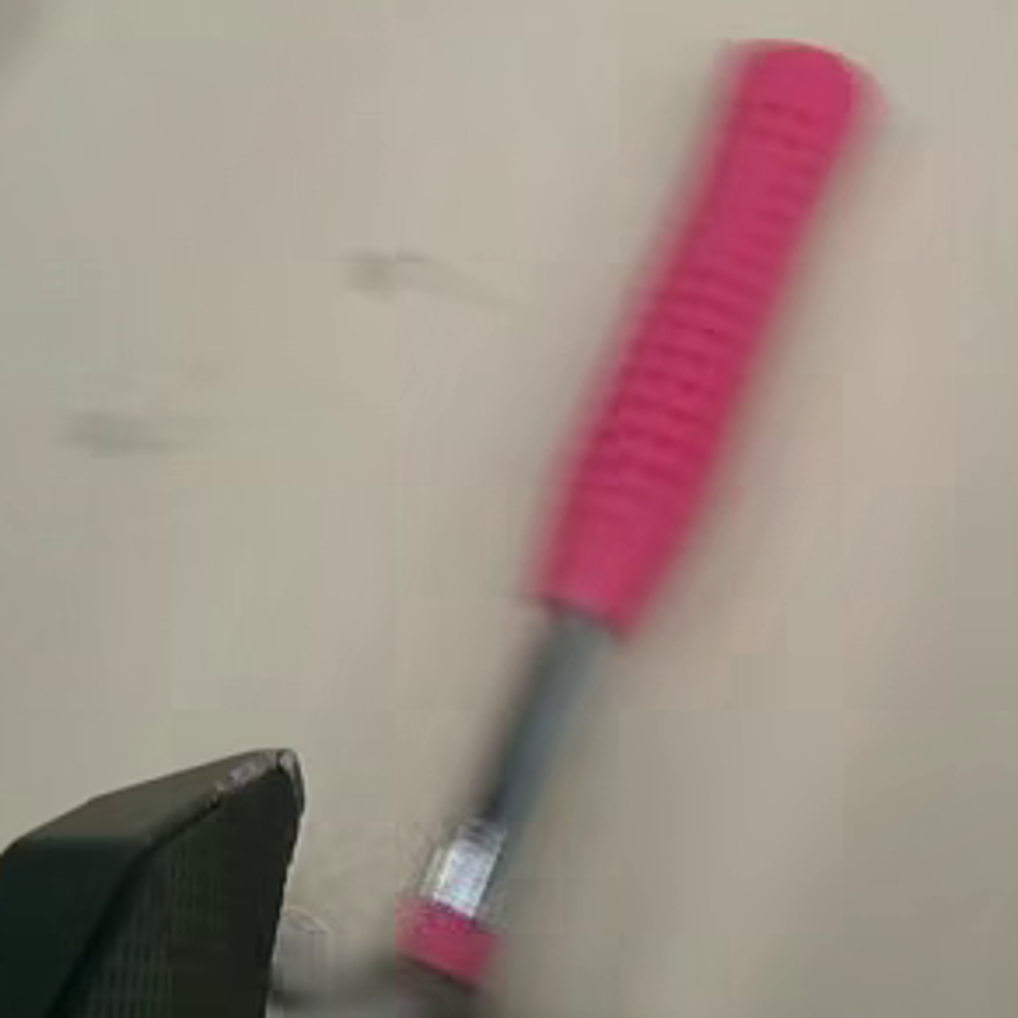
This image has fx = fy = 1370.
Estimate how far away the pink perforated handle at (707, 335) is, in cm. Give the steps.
Real size ≈ 1.8 cm
Edges: (640, 308), (757, 355)
Size in the image = √((757 - 640)² + (355 - 308)²) = 126 px
Depth = focal length · real size / size in the image = 1370 · 1.8 / 126 = 19.6 cm
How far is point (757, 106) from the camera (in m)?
0.198
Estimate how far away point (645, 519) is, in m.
0.180
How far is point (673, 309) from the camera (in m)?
0.189
